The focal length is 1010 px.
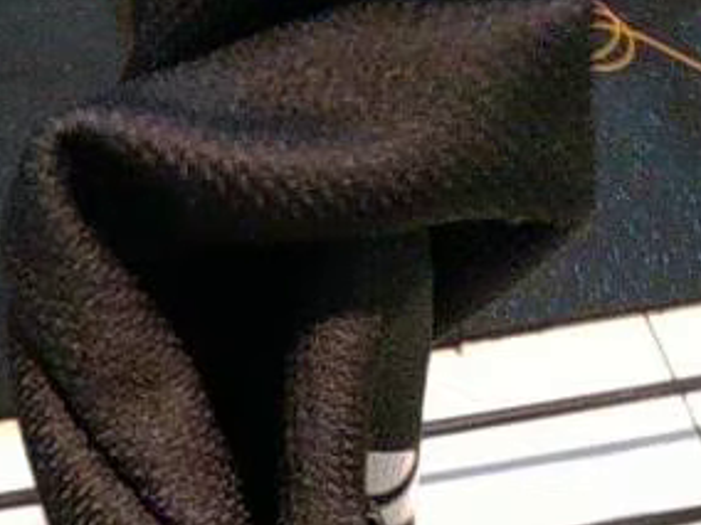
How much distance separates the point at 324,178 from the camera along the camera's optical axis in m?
0.068

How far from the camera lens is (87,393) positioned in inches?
2.56

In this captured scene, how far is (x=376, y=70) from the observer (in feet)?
0.245

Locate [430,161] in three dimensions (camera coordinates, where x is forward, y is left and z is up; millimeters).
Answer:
(72, -5, 7)

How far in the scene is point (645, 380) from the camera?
1.001 meters

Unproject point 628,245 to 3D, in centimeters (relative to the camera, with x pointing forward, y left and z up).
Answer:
(110.6, -28.3, 1.5)

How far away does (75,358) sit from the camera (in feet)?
0.215

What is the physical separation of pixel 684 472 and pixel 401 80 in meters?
0.939

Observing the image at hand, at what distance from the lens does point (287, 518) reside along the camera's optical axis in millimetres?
66

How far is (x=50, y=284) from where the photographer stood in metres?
0.066

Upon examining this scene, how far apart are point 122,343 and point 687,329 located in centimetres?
103.2

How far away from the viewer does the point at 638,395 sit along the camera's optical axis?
3.238 ft

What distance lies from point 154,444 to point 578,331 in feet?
3.282

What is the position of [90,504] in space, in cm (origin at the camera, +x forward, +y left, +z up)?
(6.3, 1.7, -1.6)

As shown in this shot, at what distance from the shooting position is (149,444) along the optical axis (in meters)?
0.064
